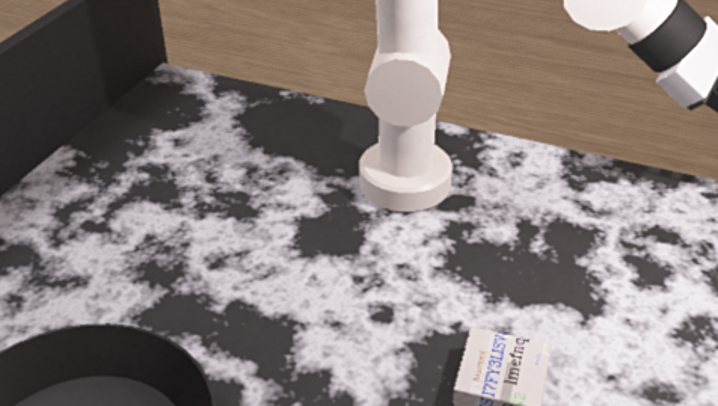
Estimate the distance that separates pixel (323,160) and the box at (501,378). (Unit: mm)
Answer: 407
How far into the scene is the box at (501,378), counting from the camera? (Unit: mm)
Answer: 759
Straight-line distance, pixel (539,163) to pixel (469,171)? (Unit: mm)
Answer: 88
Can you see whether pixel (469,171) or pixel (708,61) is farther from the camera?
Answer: pixel (469,171)
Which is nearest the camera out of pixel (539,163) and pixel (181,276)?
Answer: pixel (181,276)
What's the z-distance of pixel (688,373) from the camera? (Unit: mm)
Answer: 800
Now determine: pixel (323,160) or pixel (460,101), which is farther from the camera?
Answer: pixel (460,101)
